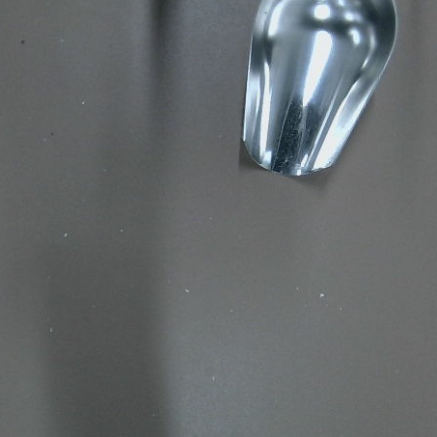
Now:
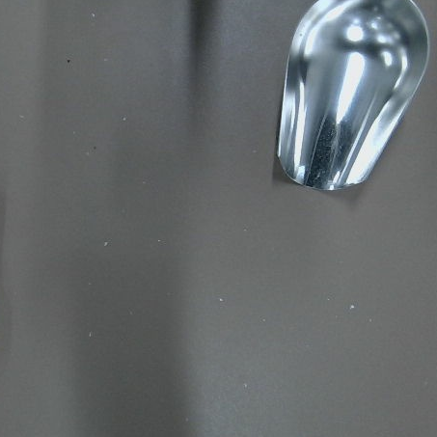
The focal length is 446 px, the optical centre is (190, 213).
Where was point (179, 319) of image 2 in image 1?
[144, 312]
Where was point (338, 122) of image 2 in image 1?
[305, 105]
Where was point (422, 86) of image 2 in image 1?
[391, 66]
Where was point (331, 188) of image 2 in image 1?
[298, 173]
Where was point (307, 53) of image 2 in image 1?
[271, 32]
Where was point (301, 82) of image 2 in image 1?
[266, 63]
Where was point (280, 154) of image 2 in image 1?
[245, 139]
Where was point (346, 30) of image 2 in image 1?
[313, 7]
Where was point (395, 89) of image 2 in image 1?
[363, 68]
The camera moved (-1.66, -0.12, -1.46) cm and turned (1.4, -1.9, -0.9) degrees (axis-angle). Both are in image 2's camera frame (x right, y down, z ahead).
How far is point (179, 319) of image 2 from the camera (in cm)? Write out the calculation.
Same point in image 1: (144, 312)
Lens distortion: small
With the camera's turn undone = (144, 312) rotated by (-1.4, 1.9, 0.9) degrees = (157, 323)
Disparity in x = 157 - 179 = -22 px
Pixels from centre = 157 - 190 = -33 px
Depth = (focal length · move right - pixels from centre · move ahead) / disparity = (446 · (-1.66) - (-33) · (-1.46)) / (-22) = (-740.36 - 48.18) / (-22) = -788.54 / (-22) = 35.8 cm
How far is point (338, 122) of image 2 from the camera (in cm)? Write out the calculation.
Same point in image 1: (305, 105)
Lens distortion: small
With the camera's turn undone = (305, 105) rotated by (-1.4, 1.9, 0.9) degrees = (322, 117)
Disparity in x = 322 - 338 = -16 px
Pixels from centre = 322 - 190 = 132 px
Depth = (focal length · move right - pixels from centre · move ahead) / disparity = (446 · (-1.66) - 132 · (-1.46)) / (-16) = (-740.36 - (-192.72)) / (-16) = -547.64 / (-16) = 34.2 cm
